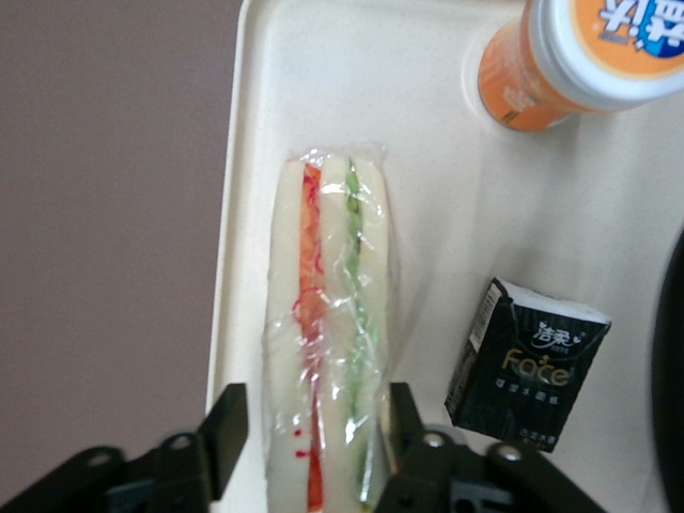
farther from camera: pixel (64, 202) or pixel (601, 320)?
pixel (64, 202)
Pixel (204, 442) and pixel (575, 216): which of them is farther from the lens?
pixel (575, 216)
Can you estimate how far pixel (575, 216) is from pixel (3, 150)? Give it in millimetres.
~295 mm
